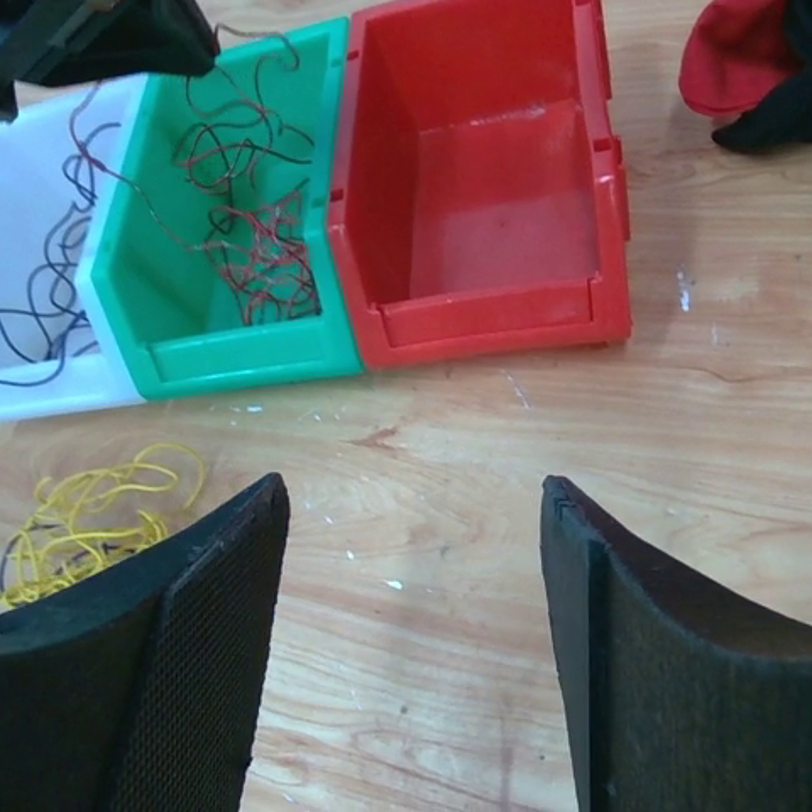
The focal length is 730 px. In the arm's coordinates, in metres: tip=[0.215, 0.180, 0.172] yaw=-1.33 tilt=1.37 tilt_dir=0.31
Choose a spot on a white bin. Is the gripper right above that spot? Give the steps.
White bin: at (16, 193)
Where the gripper would land: (558, 639)
Error right in the picture ≈ -0.296 m
Error up in the picture ≈ 0.261 m
Picture right, in the arm's axes = (cos(yaw), sin(yaw)) = (cos(-1.33), sin(-1.33)) = (0.238, -0.971)
Picture up, in the arm's axes = (-sin(yaw), cos(yaw)) = (0.971, 0.238)
Move = error right * picture right + error up * picture up = -0.296 * (0.238, -0.971) + 0.261 * (0.971, 0.238) = (0.183, 0.350) m
New position = tip + move = (0.215, 0.180) + (0.183, 0.350) = (0.398, 0.530) m
Distance to move = sqrt(0.183^2 + 0.350^2) = 0.395 m
Lined up (within 0.02 m)? 0.395 >= 0.02, so no
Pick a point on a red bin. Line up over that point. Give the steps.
Red bin: at (479, 219)
Where the gripper would land: (558, 639)
Error right in the picture ≈ -0.024 m
Error up in the picture ≈ 0.215 m
Picture right, in the arm's axes = (cos(yaw), sin(yaw)) = (cos(-1.33), sin(-1.33)) = (0.238, -0.971)
Picture up, in the arm's axes = (-sin(yaw), cos(yaw)) = (0.971, 0.238)
Move = error right * picture right + error up * picture up = -0.024 * (0.238, -0.971) + 0.215 * (0.971, 0.238) = (0.203, 0.074) m
New position = tip + move = (0.215, 0.180) + (0.203, 0.074) = (0.418, 0.254) m
Distance to move = sqrt(0.203^2 + 0.074^2) = 0.216 m
Lined up already (within 0.02 m)? 0.216 >= 0.02, so no
